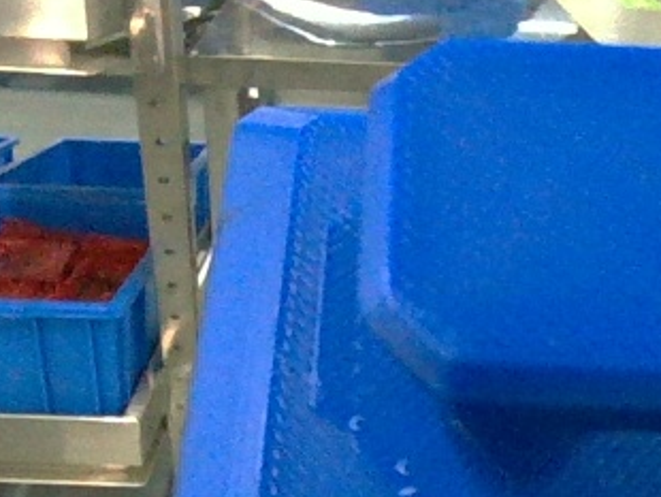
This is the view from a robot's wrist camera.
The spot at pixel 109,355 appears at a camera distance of 111.6 centimetres.
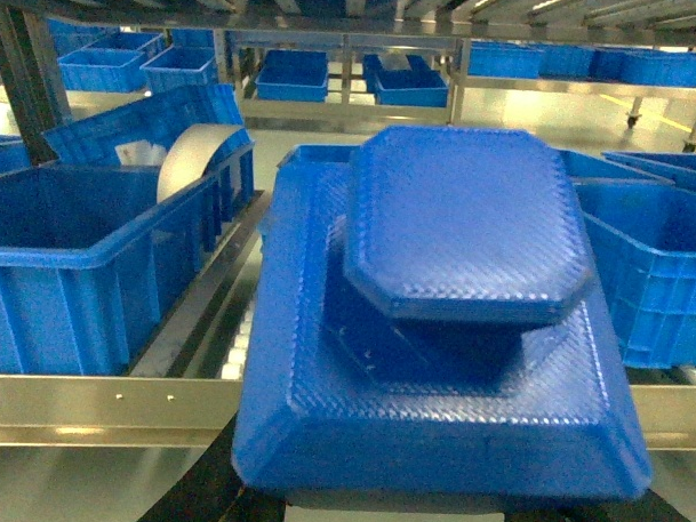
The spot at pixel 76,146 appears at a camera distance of 93.1 centimetres.
